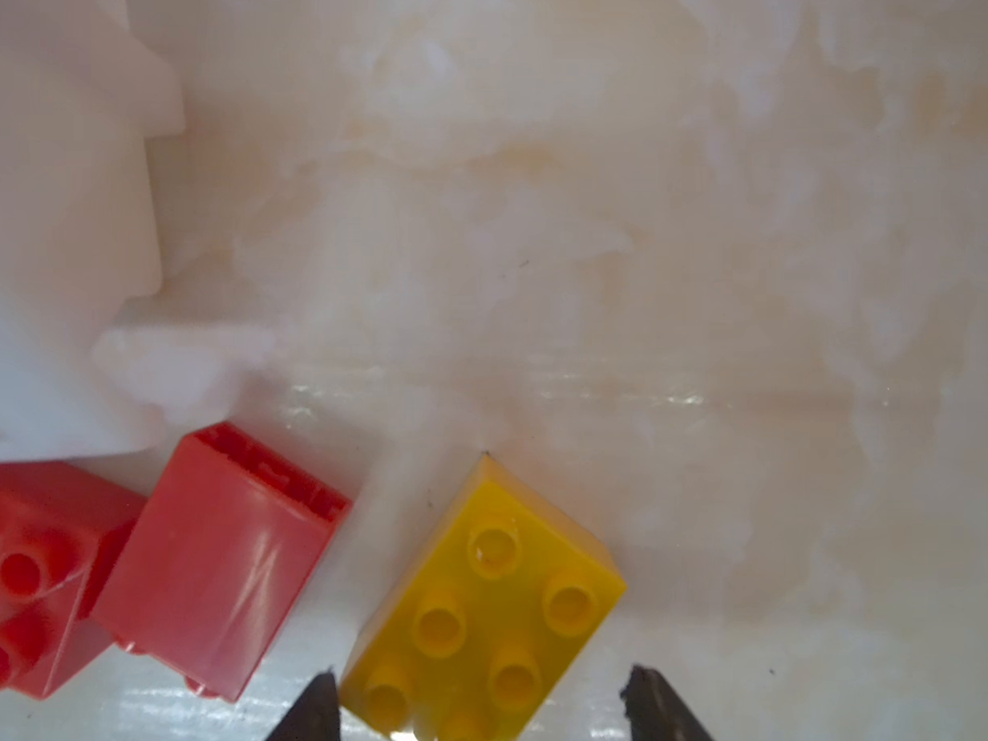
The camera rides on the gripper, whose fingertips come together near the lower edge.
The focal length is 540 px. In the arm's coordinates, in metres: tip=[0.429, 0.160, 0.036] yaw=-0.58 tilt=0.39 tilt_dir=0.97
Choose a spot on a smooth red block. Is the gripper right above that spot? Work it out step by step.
Smooth red block: at (215, 568)
Spot straight below the gripper: (481, 710)
Error right in the image: about -0.048 m
Error up in the image: about 0.022 m
Image right, in the arm's axes = (cos(yaw), sin(yaw)) = (cos(-0.58), sin(-0.58)) = (0.836, -0.548)
Image up, in the arm's axes = (-sin(yaw), cos(yaw)) = (0.548, 0.836)
Move = error right * image right + error up * image up = -0.048 * (0.836, -0.548) + 0.022 * (0.548, 0.836) = (-0.028, 0.045) m
Target = tip + move = (0.429, 0.160) + (-0.028, 0.045) = (0.401, 0.205) m
Length of the move = sqrt((-0.028)^2 + 0.045^2) = 0.053 m
Lined up (within 0.02 m)? 0.053 >= 0.02, so no
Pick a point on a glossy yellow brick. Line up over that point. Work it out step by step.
Glossy yellow brick: at (486, 618)
Spot straight below the gripper: (481, 710)
Error right in the image: about 0.001 m
Error up in the image: about 0.015 m
Image right, in the arm's axes = (cos(yaw), sin(yaw)) = (cos(-0.58), sin(-0.58)) = (0.836, -0.548)
Image up, in the arm's axes = (-sin(yaw), cos(yaw)) = (0.548, 0.836)
Move = error right * image right + error up * image up = 0.001 * (0.836, -0.548) + 0.015 * (0.548, 0.836) = (0.009, 0.012) m
Target = tip + move = (0.429, 0.160) + (0.009, 0.012) = (0.438, 0.172) m
Length of the move = sqrt(0.009^2 + 0.012^2) = 0.015 m
Lined up before moving (within 0.02 m)? 0.015 < 0.02, so yes
